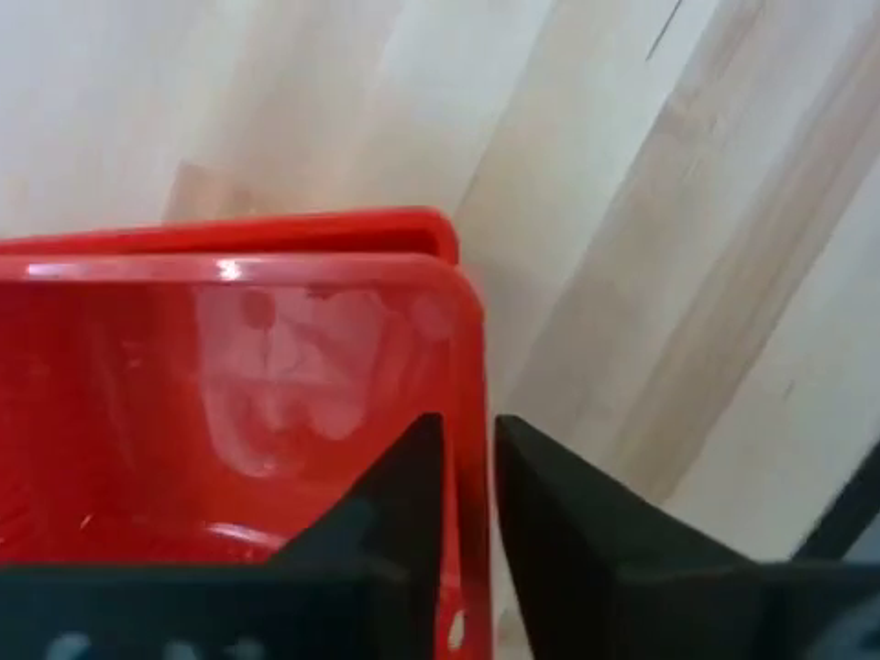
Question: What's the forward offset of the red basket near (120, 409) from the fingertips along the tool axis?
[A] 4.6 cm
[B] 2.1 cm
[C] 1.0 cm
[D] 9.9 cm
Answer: D

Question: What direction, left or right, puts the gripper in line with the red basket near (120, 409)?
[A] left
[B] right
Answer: A

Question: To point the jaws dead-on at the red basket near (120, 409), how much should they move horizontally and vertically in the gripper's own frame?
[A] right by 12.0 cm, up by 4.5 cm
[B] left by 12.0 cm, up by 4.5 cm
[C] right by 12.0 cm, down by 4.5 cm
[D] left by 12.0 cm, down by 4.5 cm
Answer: D

